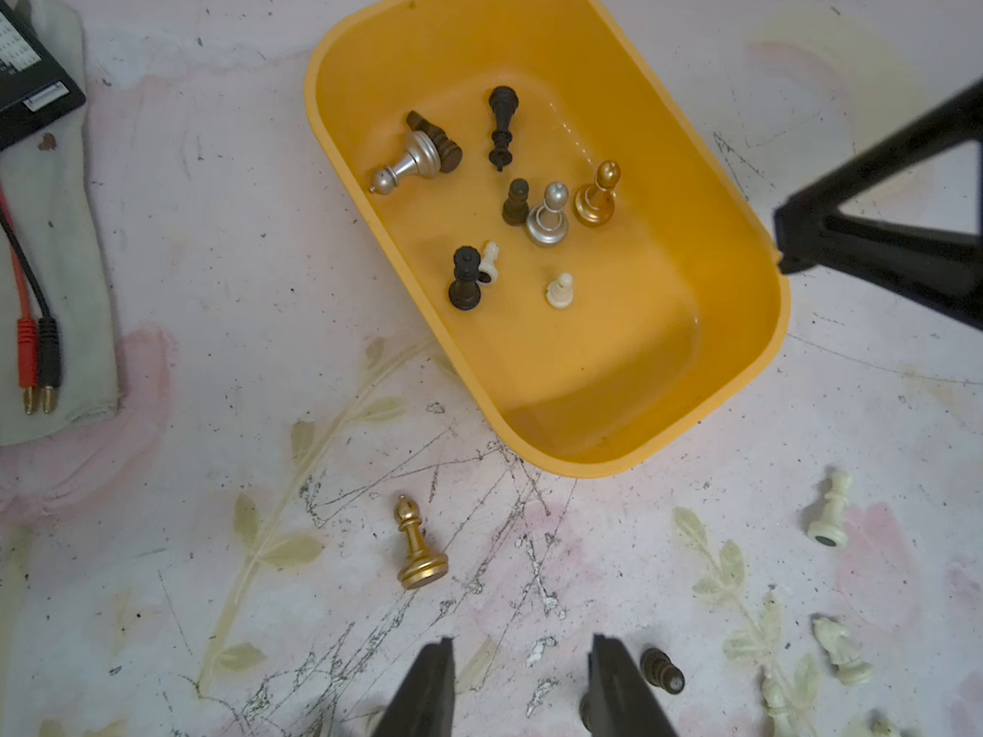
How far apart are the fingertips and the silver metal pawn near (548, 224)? 23.6cm
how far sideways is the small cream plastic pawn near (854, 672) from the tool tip right: 17.8cm
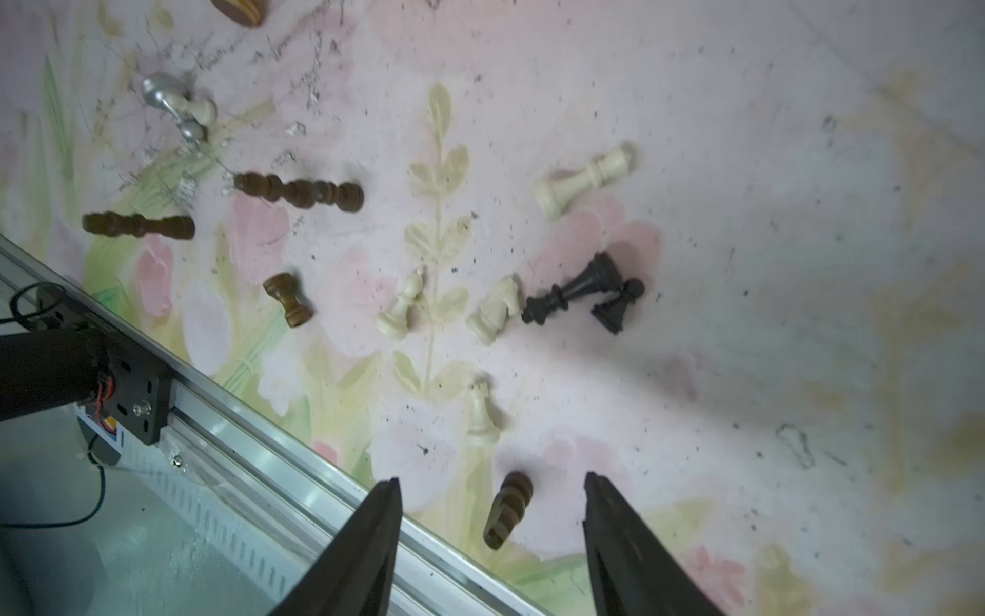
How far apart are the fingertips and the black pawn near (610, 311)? 8.9cm
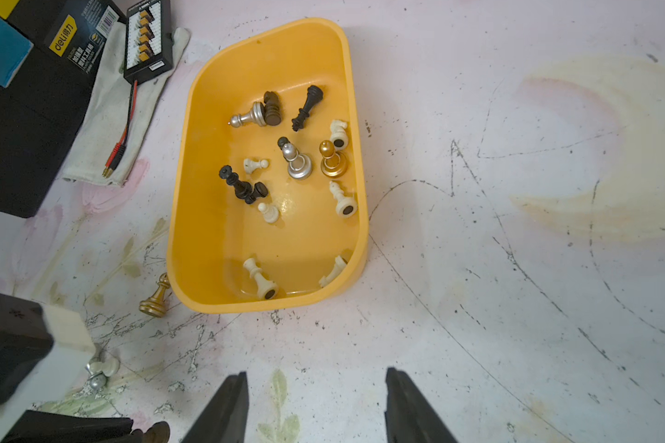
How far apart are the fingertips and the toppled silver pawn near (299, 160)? 22.2cm
